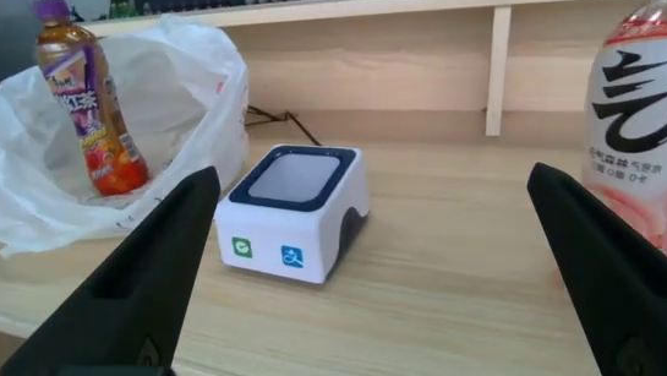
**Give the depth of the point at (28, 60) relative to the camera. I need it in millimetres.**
710 mm.

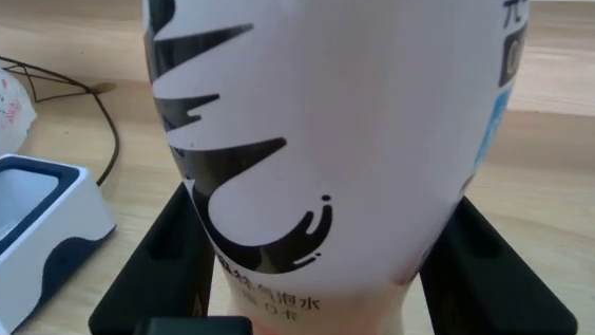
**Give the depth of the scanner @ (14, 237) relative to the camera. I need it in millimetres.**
221 mm.

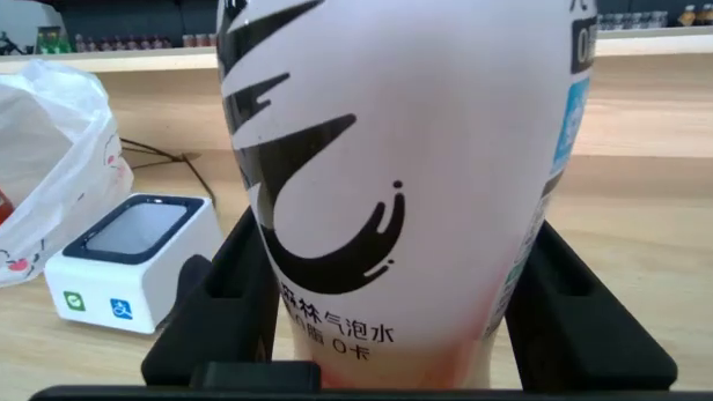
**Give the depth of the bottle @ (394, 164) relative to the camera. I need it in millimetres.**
59 mm.

